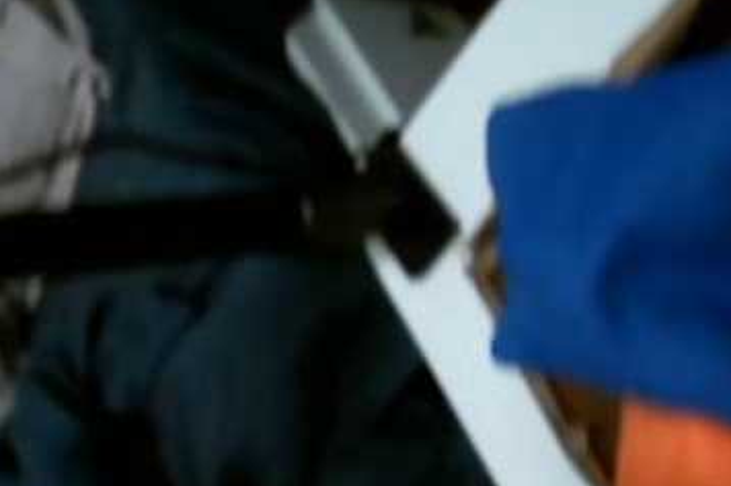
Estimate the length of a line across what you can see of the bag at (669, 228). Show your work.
Real size ≈ 6.6 cm
Edge pixels: (656, 405), (683, 63)
Size in pixels = √((683 − 656)² + (405 − 63)²) = 343 px
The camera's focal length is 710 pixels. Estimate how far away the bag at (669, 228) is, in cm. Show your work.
Distance = focal length × real size ÷ size in pixels = 710 × 6.6 ÷ 343 = 13.7 cm
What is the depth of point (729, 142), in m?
0.122
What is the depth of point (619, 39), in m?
0.219
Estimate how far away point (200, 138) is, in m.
0.559
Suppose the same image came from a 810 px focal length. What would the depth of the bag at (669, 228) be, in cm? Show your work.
Distance = focal length × real size ÷ size in pixels = 810 × 6.6 ÷ 343 = 15.6 cm
